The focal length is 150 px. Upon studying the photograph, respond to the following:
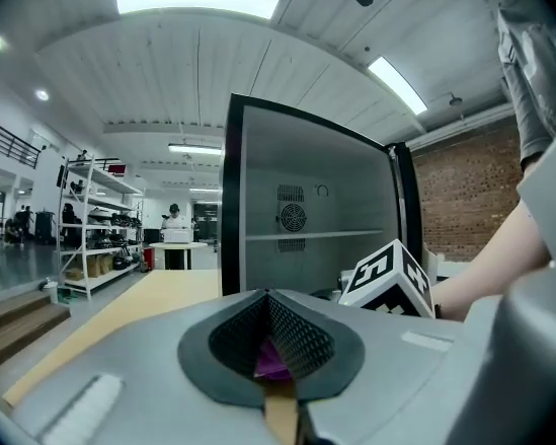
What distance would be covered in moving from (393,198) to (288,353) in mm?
405

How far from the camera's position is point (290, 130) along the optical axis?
0.817 ft

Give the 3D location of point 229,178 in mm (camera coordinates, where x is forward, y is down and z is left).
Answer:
(181, -55, 61)

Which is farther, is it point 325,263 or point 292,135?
point 325,263

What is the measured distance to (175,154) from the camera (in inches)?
114.86

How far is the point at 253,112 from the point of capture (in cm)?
20.1

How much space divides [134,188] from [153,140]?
3.507 ft

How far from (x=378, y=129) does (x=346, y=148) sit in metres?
3.161

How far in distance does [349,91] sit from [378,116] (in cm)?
82.0

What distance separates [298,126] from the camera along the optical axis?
23.9 cm

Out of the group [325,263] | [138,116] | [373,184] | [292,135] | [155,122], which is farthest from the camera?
[155,122]

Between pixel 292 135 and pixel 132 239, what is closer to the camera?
pixel 292 135

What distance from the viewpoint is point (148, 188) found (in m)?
3.370

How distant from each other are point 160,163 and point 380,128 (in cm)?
513.2

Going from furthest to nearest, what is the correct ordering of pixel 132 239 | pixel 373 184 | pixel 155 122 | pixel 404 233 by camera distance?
pixel 132 239 → pixel 155 122 → pixel 373 184 → pixel 404 233

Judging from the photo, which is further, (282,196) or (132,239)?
(132,239)

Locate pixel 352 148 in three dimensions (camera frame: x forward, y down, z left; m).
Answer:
(0.311, -0.167, -0.173)

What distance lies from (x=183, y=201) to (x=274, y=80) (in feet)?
12.045

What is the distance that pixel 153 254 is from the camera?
285.6cm

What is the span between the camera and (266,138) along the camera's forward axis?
27.3cm

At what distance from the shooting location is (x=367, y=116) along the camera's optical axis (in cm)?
207.6

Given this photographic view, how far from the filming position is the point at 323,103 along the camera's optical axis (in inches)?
75.07

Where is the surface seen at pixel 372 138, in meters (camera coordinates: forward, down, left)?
(2.712, -1.743, -2.013)
